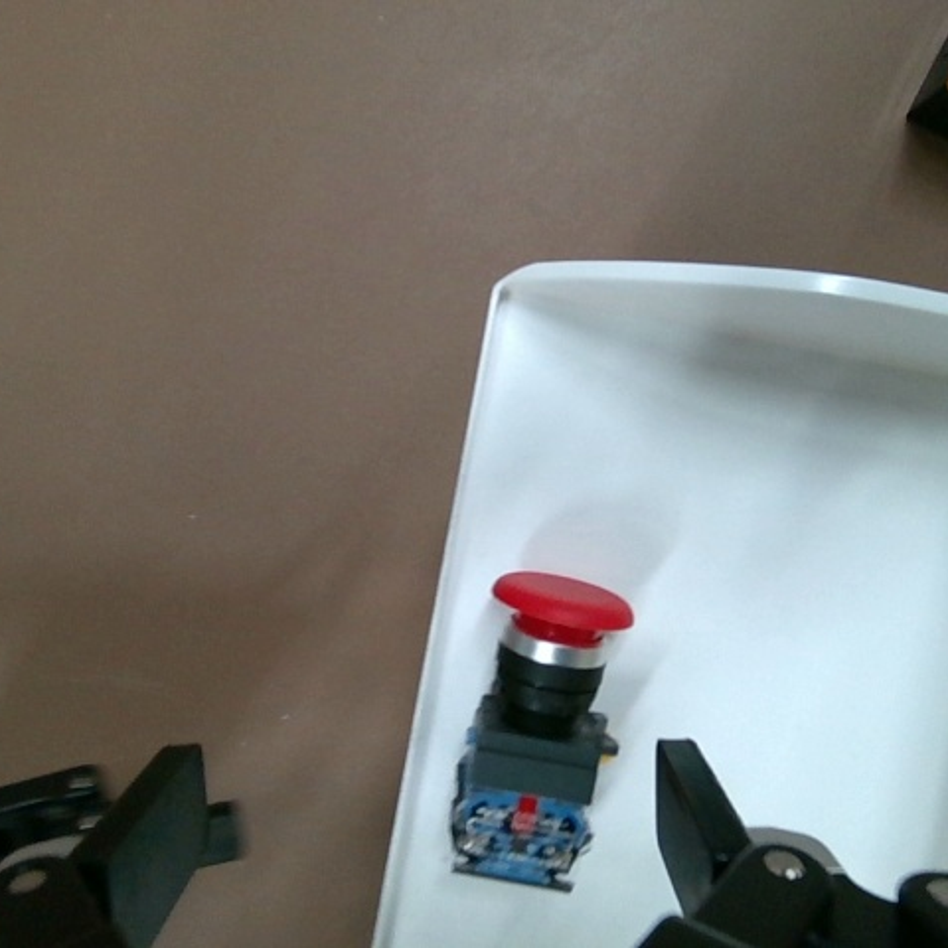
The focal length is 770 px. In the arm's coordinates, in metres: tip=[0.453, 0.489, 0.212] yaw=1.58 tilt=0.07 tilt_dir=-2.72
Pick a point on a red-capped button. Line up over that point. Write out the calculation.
Red-capped button: at (561, 611)
Going straight down, the gripper lands at: (445, 681)
Gap right in the picture ≈ 0.031 m
Gap up in the picture ≈ 0.025 m
Picture right, in the arm's axes = (cos(yaw), sin(yaw)) = (cos(1.58), sin(1.58)) = (-0.009, 1.000)
Picture up, in the arm's axes = (-sin(yaw), cos(yaw)) = (-1.000, -0.009)
Move = gap right · picture right + gap up · picture up = 0.031 · (-0.009, 1.000) + 0.025 · (-1.000, -0.009) = (-0.025, 0.031) m
Goal = tip + move = (0.453, 0.489) + (-0.025, 0.031) = (0.428, 0.520) m
Distance to move = √((-0.025)² + 0.031²) = 0.040 m
Lined up already (within 0.02 m)? 0.040 ≥ 0.02, so no
